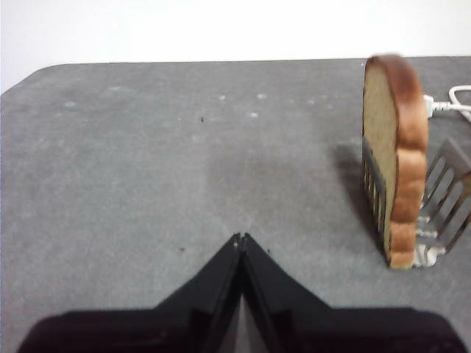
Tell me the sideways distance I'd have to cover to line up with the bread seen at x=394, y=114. Right 3.8 inches
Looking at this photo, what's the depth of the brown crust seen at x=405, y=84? About 8.4 inches
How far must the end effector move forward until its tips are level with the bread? About 4.3 inches
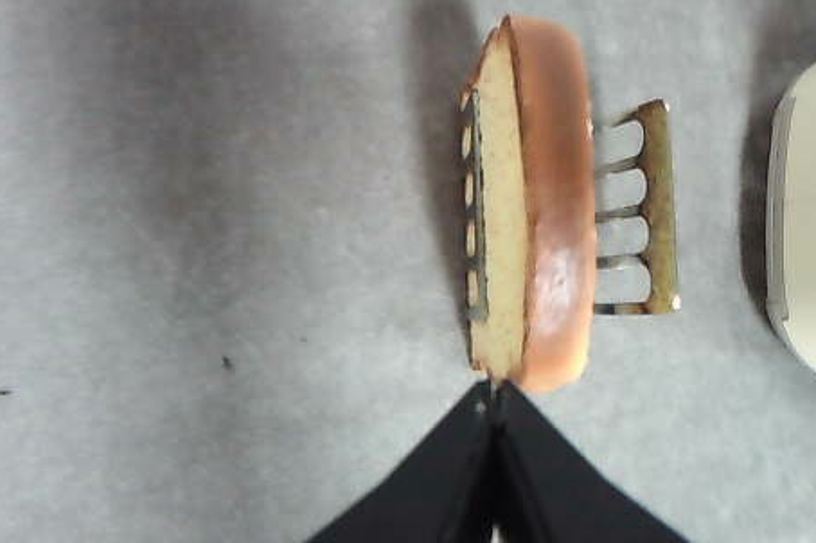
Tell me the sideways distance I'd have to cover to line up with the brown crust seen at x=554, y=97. Right 0.6 inches
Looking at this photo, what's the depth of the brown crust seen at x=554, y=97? About 7.9 inches
